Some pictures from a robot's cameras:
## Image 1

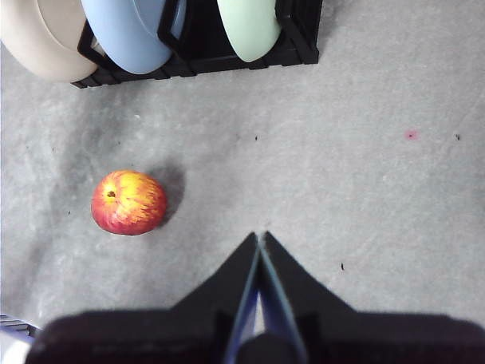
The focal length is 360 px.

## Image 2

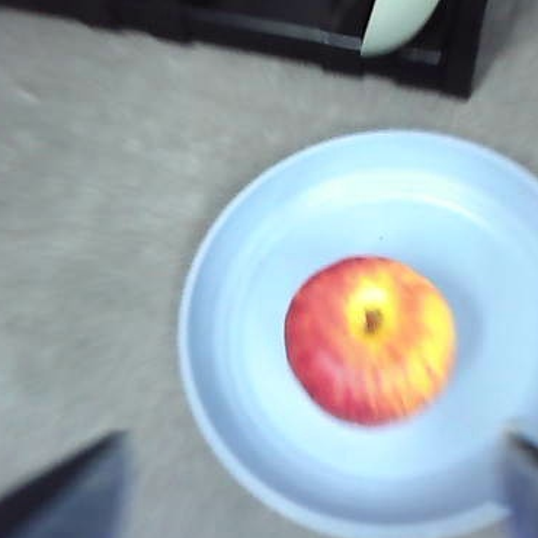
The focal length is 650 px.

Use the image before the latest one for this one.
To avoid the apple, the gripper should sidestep right.
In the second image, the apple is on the right.
